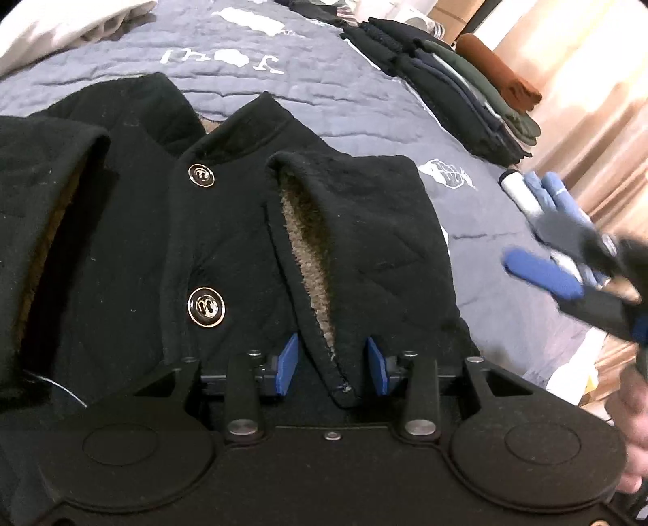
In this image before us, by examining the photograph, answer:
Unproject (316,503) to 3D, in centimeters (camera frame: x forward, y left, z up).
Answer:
(4.0, 0.3, -4.0)

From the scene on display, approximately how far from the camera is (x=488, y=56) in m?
0.480

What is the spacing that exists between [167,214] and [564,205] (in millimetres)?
596

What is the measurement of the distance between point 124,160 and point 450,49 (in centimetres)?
83.5

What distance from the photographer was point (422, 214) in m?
0.219

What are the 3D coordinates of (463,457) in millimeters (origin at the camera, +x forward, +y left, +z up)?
(48, -26, -38)

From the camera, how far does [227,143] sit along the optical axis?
0.183 m

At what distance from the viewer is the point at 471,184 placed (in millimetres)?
425

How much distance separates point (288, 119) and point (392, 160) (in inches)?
3.65

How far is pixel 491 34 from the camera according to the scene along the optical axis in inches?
46.22

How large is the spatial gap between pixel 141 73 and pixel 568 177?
1.479 metres

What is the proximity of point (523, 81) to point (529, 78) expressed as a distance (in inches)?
38.57

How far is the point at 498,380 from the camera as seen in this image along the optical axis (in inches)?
3.13

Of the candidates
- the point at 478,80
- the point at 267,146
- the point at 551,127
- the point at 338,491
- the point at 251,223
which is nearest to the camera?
the point at 338,491

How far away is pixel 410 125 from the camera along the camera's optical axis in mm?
459

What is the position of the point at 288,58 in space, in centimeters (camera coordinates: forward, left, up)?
(43.4, 7.8, 36.4)

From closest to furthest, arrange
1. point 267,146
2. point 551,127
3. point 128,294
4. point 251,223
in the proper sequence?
point 128,294 < point 251,223 < point 267,146 < point 551,127

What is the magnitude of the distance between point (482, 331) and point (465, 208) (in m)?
0.180

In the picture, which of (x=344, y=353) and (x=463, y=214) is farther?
(x=463, y=214)

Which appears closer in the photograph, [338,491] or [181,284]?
[338,491]

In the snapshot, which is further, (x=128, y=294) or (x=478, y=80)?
(x=478, y=80)

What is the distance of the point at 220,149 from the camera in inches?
7.05

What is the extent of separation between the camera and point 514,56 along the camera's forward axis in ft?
3.596
